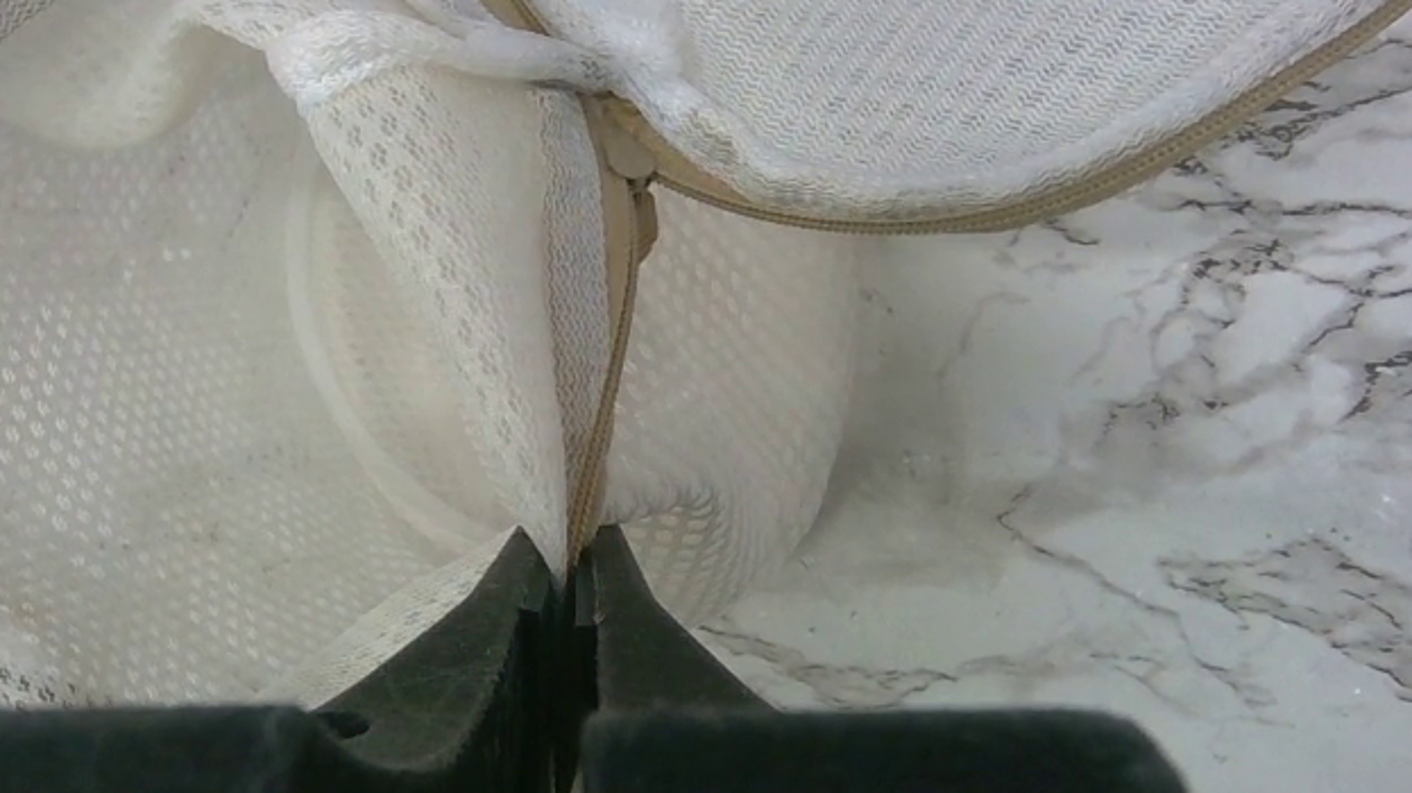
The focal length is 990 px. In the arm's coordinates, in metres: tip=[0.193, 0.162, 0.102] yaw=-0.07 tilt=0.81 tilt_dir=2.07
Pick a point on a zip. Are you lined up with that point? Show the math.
Zip: at (1379, 21)
Spot straight below the gripper: (709, 456)
Offset right in the picture ≈ 0.101 m
Offset up in the picture ≈ 0.076 m
Picture right, in the arm's axes = (cos(yaw), sin(yaw)) = (cos(-0.07), sin(-0.07)) = (0.998, -0.070)
Picture up, in the arm's axes = (-sin(yaw), cos(yaw)) = (0.070, 0.998)
Move = offset right × picture right + offset up × picture up = 0.101 × (0.998, -0.070) + 0.076 × (0.070, 0.998) = (0.106, 0.069) m
Target = tip + move = (0.193, 0.162) + (0.106, 0.069) = (0.299, 0.231) m
Length of the move = √(0.106² + 0.069²) = 0.126 m
Lined up (within 0.02 m)? 0.126 ≥ 0.02, so no
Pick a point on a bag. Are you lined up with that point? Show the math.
Bag: at (209, 338)
Spot straight below the gripper: (709, 456)
Offset right in the picture ≈ -0.085 m
Offset up in the picture ≈ 0.023 m
Picture right, in the arm's axes = (cos(yaw), sin(yaw)) = (cos(-0.07), sin(-0.07)) = (0.998, -0.070)
Picture up, in the arm's axes = (-sin(yaw), cos(yaw)) = (0.070, 0.998)
Move = offset right × picture right + offset up × picture up = -0.085 × (0.998, -0.070) + 0.023 × (0.070, 0.998) = (-0.083, 0.029) m
Target = tip + move = (0.193, 0.162) + (-0.083, 0.029) = (0.110, 0.191) m
Length of the move = √((-0.083)² + 0.029²) = 0.088 m
Lined up (within 0.02 m)? 0.088 ≥ 0.02, so no
